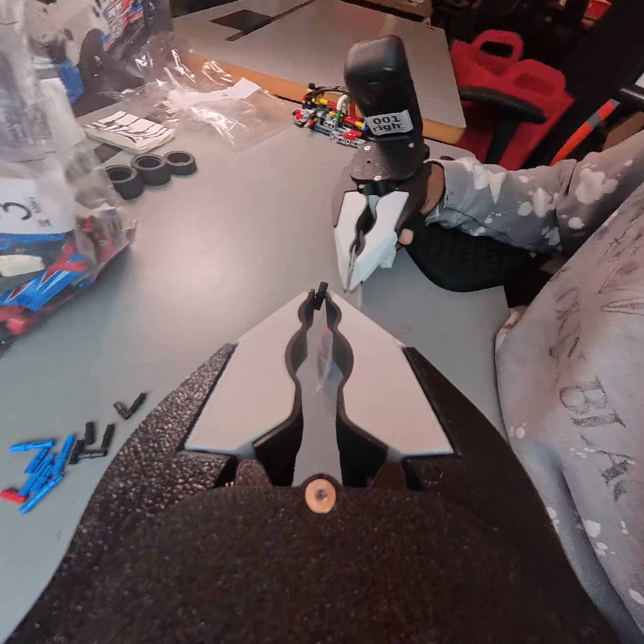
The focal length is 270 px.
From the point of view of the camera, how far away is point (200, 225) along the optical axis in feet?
1.119

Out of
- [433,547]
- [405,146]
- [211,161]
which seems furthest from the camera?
[211,161]

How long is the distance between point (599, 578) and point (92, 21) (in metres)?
0.847

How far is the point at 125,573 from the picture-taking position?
0.138 ft

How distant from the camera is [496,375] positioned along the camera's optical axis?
0.284 meters

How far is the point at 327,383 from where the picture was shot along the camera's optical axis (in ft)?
0.825

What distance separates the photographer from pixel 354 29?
937mm

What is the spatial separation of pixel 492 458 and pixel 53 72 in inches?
13.81

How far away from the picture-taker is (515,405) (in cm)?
24.5

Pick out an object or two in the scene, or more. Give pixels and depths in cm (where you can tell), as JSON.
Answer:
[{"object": "partly built lego model", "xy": [331, 116], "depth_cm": 52.3}, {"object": "small black pin", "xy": [321, 291]}]

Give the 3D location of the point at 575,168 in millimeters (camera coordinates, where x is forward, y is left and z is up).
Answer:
(341, -321, 193)

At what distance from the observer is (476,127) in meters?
0.831

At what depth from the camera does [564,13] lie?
2990 millimetres

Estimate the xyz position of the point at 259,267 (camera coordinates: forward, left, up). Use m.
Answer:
(0.318, 0.073, 0.065)

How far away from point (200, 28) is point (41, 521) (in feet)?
3.294

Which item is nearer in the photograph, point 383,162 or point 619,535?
point 619,535

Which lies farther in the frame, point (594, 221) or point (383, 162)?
point (594, 221)

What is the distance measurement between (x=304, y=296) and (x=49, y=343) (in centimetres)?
25.1
